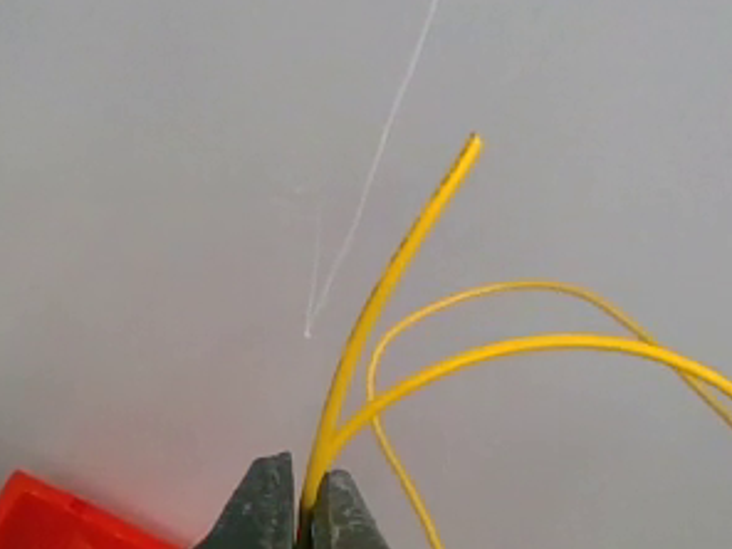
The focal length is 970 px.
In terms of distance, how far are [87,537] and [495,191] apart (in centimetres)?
27.3

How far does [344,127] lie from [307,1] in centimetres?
4.1

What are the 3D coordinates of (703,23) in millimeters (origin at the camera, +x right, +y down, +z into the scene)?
(90, -67, 269)

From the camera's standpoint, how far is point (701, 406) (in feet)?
1.12

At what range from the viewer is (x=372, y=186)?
0.33m

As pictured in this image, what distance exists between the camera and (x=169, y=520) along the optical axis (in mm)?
470

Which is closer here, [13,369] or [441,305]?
[441,305]

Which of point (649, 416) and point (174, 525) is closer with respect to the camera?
point (649, 416)

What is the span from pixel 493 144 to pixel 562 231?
3.7 cm

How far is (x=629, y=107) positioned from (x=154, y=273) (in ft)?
0.61

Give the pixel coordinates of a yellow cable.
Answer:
[547,344]

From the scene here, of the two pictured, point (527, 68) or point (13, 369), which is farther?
point (13, 369)

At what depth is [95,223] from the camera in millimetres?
369

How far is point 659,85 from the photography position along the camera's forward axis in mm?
282

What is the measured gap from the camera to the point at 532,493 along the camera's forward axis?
0.39 metres

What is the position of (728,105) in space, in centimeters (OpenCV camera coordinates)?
(10.1, -4.7, 28.0)

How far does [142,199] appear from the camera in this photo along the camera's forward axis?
0.36 metres

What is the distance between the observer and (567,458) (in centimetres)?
37.2
